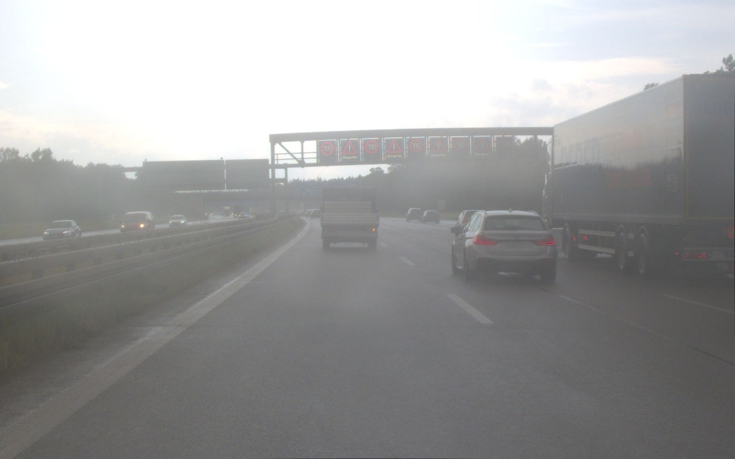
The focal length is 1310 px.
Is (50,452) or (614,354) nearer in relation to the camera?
(50,452)

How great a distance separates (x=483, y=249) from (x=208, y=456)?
16811mm

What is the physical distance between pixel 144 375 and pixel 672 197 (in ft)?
45.1

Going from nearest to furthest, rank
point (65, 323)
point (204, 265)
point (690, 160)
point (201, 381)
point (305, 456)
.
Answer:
1. point (305, 456)
2. point (201, 381)
3. point (65, 323)
4. point (690, 160)
5. point (204, 265)

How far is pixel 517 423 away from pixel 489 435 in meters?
0.56

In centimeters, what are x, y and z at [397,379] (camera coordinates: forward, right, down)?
(1188, 30, 139)

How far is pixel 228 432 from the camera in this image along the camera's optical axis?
9032 mm

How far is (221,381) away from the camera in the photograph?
11.9 m

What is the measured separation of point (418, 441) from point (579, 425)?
4.27 ft

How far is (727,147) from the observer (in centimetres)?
2349

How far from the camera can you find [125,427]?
30.1ft

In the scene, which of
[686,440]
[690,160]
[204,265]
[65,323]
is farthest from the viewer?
[204,265]

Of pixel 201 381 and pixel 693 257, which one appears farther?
pixel 693 257

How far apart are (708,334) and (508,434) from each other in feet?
50.1

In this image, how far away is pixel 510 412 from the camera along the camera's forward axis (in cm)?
985

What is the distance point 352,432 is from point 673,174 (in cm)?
1583

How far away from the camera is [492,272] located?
2474 cm

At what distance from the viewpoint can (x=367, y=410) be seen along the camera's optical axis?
32.0ft

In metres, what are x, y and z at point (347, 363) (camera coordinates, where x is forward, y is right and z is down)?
(12.89, -0.17, 1.36)

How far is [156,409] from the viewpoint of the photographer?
10022 mm

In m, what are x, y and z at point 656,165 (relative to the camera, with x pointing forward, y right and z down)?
(23.72, 5.27, -1.07)

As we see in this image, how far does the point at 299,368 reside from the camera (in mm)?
12326

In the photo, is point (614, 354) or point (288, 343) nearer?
point (614, 354)
